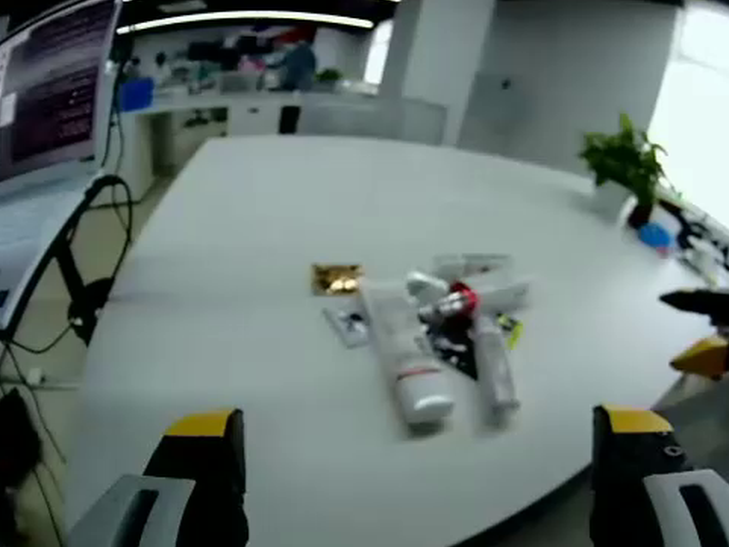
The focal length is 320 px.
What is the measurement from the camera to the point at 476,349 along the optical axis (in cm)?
29.1

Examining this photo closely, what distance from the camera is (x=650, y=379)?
277mm

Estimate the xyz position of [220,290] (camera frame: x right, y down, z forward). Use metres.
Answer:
(-0.169, 0.019, 0.349)

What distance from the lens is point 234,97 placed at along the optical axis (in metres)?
2.12

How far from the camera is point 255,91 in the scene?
2.69 meters

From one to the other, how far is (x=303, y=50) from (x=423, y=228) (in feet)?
12.72

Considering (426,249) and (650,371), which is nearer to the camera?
(650,371)

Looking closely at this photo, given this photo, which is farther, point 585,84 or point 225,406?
point 585,84

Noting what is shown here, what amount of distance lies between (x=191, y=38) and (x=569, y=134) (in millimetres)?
5413

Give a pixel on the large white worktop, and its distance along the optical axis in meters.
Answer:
[270,250], 0.429 meters

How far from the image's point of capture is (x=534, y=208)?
2.468 ft

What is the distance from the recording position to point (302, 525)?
163 mm

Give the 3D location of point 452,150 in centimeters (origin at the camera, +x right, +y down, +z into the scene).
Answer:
(34.2, -49.5, 119.1)

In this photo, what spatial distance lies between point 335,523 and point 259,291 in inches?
10.14

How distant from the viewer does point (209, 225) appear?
47.1cm

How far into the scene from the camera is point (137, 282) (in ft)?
1.10

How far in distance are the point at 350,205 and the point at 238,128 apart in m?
1.92

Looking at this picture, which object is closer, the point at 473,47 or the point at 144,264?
the point at 144,264
